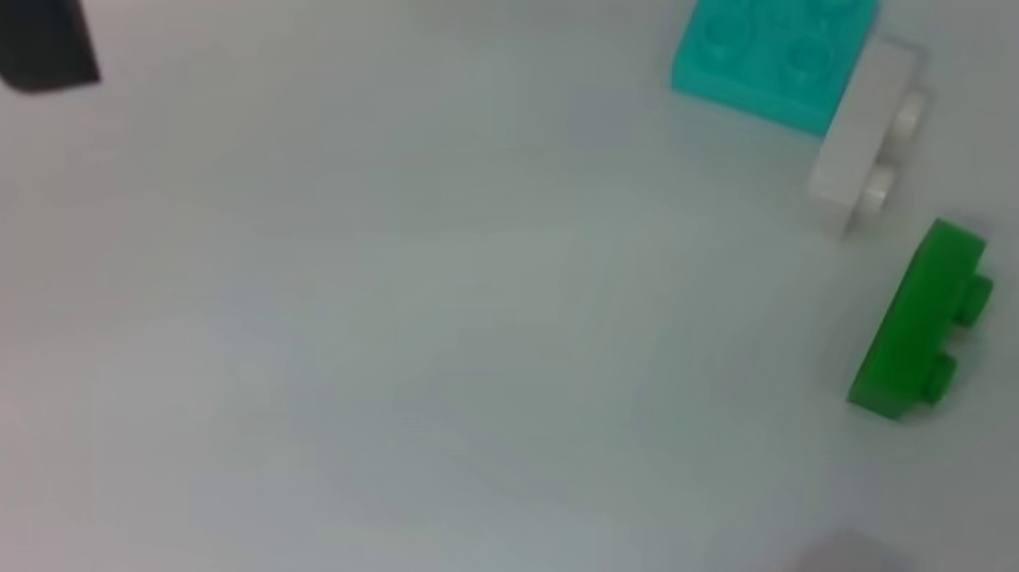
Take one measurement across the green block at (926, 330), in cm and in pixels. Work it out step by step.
True size ≈ 3.5 cm
Opposite edges: (885, 417), (972, 233)
Size in the image = √((972 − 885)² + (417 − 233)²) = 204 px
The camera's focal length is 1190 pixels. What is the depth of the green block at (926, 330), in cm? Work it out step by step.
Distance from the camera = focal length × true size ÷ size in the image = 1190 × 3.5 ÷ 204 = 20.4 cm
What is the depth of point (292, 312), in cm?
22.5
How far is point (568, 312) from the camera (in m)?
0.221
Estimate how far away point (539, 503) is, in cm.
21.2
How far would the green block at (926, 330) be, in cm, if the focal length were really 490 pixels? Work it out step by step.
Distance from the camera = focal length × true size ÷ size in the image = 490 × 3.5 ÷ 204 = 8.4 cm
